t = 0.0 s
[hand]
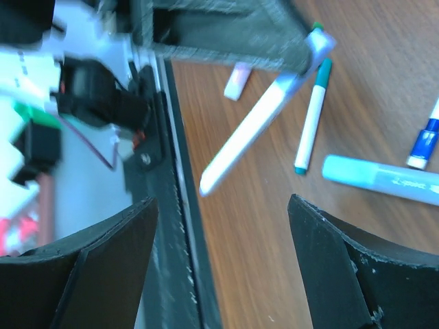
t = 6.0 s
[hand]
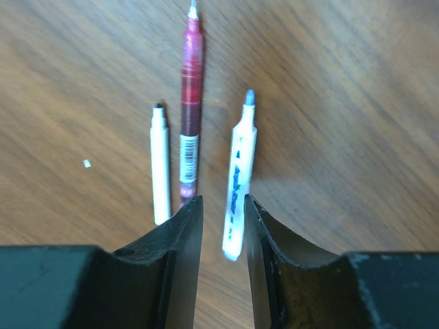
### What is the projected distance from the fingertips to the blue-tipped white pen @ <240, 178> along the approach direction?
1.3 cm

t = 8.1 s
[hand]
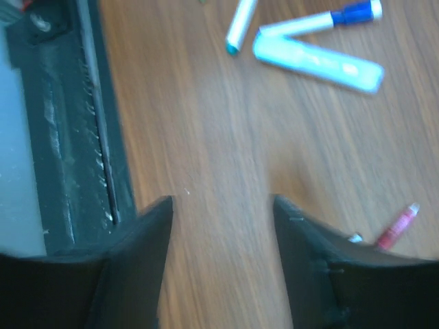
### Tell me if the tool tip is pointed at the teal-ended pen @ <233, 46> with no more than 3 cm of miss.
yes

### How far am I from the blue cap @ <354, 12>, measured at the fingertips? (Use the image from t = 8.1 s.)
21.8 cm

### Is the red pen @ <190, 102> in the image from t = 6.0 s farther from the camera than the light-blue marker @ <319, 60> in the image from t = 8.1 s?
no

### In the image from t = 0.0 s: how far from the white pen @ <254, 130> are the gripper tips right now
4.3 cm

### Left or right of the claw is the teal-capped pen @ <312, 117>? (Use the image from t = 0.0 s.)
right

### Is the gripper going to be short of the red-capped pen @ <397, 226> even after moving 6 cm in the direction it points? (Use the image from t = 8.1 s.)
no

